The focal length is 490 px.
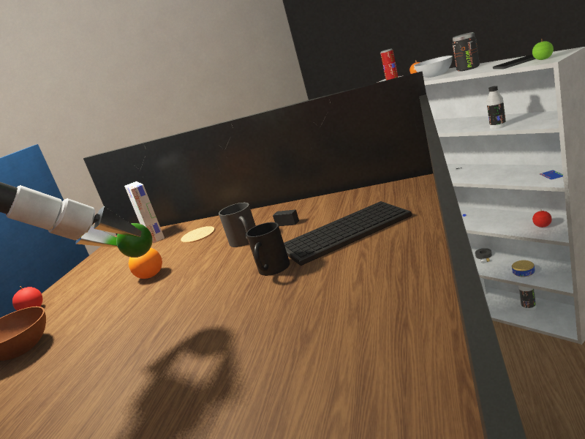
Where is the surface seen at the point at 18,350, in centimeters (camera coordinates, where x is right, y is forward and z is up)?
(-56.6, 100.9, -27.0)

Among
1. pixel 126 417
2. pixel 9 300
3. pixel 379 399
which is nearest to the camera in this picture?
pixel 379 399

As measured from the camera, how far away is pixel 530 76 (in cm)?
180.7

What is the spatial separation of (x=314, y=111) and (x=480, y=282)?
1073 millimetres

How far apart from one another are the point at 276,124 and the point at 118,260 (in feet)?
2.023

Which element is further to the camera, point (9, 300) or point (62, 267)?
point (62, 267)

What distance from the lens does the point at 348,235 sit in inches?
43.86

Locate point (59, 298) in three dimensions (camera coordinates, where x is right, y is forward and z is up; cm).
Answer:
(-61.4, 128.9, -20.9)

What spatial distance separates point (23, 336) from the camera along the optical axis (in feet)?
3.292

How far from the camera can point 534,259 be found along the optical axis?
2.092 metres

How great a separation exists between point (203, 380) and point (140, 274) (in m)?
0.510

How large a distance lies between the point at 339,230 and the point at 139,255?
463 millimetres

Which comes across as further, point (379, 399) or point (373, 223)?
point (373, 223)

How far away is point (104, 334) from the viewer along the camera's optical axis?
1025 mm

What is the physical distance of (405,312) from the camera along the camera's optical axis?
80.1 cm

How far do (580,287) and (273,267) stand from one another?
4.421 feet

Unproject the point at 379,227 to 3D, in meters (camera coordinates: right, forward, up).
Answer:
(0.200, 1.129, -0.018)

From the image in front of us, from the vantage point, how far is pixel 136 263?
121.0 cm

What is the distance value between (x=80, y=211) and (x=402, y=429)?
24.55 inches

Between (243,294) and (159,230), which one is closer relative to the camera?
(243,294)

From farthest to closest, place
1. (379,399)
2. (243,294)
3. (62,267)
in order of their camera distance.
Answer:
(62,267) → (243,294) → (379,399)

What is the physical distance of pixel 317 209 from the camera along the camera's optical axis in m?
1.383

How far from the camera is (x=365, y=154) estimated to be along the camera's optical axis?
56.87 inches
